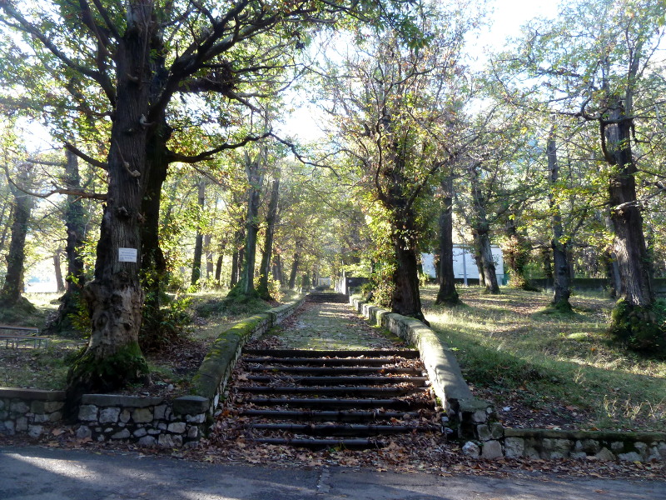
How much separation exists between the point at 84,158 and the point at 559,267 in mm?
18057

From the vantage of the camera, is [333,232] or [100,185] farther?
[333,232]

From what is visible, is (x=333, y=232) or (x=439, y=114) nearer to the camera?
(x=439, y=114)

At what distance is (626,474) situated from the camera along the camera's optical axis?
5973 mm

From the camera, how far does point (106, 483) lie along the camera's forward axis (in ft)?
15.4

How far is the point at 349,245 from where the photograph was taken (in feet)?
103

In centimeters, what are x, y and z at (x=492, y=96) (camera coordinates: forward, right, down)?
(1370, 453, -436)

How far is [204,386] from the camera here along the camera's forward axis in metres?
6.85

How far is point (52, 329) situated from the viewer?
12.0 metres

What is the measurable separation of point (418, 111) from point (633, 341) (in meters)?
7.99

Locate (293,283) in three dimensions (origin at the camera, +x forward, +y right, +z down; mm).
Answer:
(44594, -3654, 3116)

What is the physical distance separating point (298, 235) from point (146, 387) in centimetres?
2772

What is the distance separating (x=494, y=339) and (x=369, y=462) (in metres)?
8.14

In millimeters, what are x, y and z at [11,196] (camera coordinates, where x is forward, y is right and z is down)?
(19828, -13220, -2206)

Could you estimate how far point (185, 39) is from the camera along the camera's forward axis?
35.7 ft

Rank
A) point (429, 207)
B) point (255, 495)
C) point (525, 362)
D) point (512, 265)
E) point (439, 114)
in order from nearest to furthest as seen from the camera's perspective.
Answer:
point (255, 495) < point (525, 362) < point (439, 114) < point (429, 207) < point (512, 265)

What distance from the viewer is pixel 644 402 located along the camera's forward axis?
8.15m

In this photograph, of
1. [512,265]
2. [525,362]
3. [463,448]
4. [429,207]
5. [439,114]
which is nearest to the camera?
[463,448]

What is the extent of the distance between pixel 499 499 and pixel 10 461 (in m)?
5.10

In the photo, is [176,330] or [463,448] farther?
[176,330]

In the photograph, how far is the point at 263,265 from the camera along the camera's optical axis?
977 inches

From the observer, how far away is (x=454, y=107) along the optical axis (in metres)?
13.5

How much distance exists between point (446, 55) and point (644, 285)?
7.97 m
